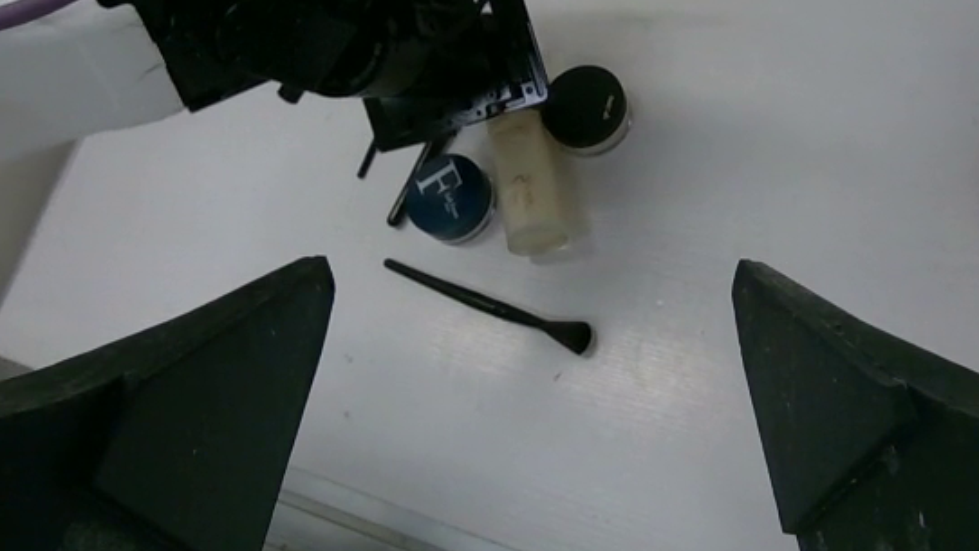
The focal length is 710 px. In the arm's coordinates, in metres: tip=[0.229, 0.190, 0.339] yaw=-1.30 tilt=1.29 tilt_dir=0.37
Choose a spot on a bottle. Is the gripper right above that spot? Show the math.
Bottle: at (530, 196)
Going straight down, the gripper lands at: (733, 416)
Error right in the picture ≈ -0.116 m
Error up in the picture ≈ 0.142 m
Picture right, in the arm's axes = (cos(yaw), sin(yaw)) = (cos(-1.30), sin(-1.30)) = (0.267, -0.964)
Picture up, in the arm's axes = (-sin(yaw), cos(yaw)) = (0.964, 0.267)
Move = error right × picture right + error up × picture up = -0.116 × (0.267, -0.964) + 0.142 × (0.964, 0.267) = (0.106, 0.150) m
New position = tip + move = (0.229, 0.190) + (0.106, 0.150) = (0.335, 0.340) m
Length of the move = √(0.106² + 0.150²) = 0.184 m
Lined up (within 0.02 m)? 0.184 ≥ 0.02, so no
